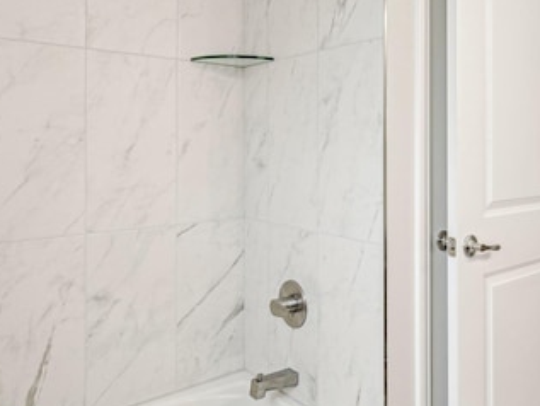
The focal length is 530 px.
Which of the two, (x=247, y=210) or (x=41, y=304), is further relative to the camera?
(x=247, y=210)

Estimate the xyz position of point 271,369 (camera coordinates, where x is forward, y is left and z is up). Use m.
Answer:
(1.91, -0.02, -0.57)

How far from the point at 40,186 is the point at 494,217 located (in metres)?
1.30

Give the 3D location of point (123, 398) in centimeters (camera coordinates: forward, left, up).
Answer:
(181, 44, -61)

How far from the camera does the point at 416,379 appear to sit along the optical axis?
151 cm

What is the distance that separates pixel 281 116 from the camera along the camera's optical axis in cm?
177

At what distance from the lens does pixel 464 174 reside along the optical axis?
1367 millimetres

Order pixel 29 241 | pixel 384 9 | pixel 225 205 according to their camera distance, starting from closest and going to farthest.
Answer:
pixel 384 9
pixel 29 241
pixel 225 205

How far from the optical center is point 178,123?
1821 mm

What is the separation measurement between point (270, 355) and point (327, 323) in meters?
0.36

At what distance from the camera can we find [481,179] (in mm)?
1417

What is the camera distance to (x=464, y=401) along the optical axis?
1.42 metres

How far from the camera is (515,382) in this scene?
1572 mm

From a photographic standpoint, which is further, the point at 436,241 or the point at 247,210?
the point at 247,210

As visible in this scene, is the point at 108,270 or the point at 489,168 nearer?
the point at 489,168

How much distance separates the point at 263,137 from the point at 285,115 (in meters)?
0.15

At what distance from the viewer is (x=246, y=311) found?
202 cm

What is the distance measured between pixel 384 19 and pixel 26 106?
40.1 inches

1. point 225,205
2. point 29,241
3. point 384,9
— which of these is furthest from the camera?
point 225,205

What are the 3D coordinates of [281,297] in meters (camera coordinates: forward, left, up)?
(1.76, -0.05, -0.31)

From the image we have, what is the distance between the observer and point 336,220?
62.0 inches

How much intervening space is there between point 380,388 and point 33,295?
1.01 m

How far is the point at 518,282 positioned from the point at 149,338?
3.92ft
